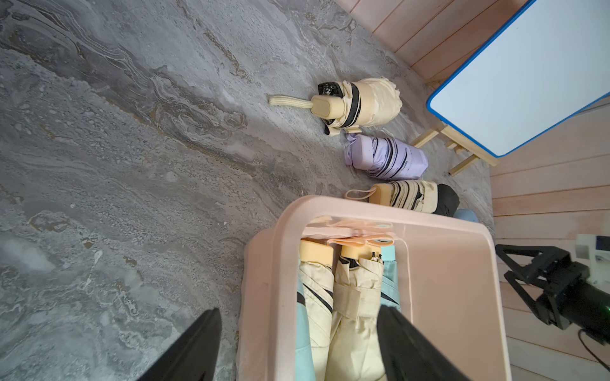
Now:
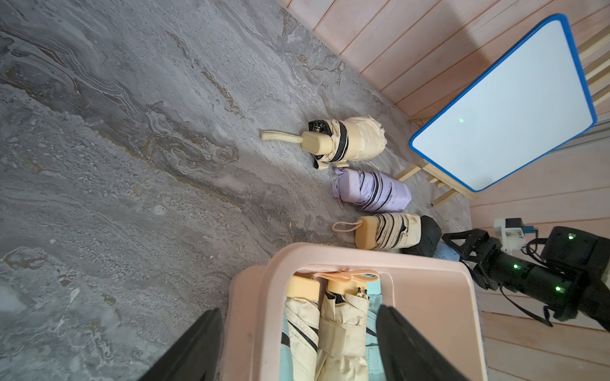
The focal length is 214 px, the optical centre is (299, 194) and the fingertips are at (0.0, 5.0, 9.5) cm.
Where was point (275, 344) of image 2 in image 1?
[291, 291]
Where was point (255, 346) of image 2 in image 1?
[272, 292]
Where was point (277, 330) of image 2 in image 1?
[292, 279]
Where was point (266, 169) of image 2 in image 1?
[275, 135]
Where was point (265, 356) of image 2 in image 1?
[281, 301]
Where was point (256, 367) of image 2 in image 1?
[273, 310]
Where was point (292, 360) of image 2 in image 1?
[307, 319]
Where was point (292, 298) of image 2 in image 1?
[306, 262]
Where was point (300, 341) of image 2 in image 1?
[315, 302]
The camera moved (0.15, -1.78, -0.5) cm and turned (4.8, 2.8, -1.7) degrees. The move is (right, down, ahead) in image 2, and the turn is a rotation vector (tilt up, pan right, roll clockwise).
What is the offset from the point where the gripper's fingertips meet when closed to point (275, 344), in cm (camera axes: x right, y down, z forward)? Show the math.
In image 1: (291, 291)
Lens distortion: small, but non-square pixels can throw off triangulation
Estimated depth: about 11.5 cm
Right of the camera: about -1.3 cm
Down from the camera: about 7.5 cm
Offset = (right, down, depth) - fingertips = (-1.3, 7.5, 11.5) - (0.0, 5.0, 9.5) = (-1.3, 2.5, 2.0) cm
Between the fingers? no
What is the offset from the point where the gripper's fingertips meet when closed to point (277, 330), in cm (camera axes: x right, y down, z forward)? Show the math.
In image 1: (292, 279)
Lens distortion: small, but non-square pixels can throw off triangulation
Estimated depth: about 11.7 cm
Right of the camera: about -1.2 cm
Down from the camera: about 6.9 cm
Offset = (right, down, depth) - fingertips = (-1.2, 6.9, 11.7) - (0.0, 5.0, 9.5) = (-1.2, 1.9, 2.2) cm
Between the fingers? no
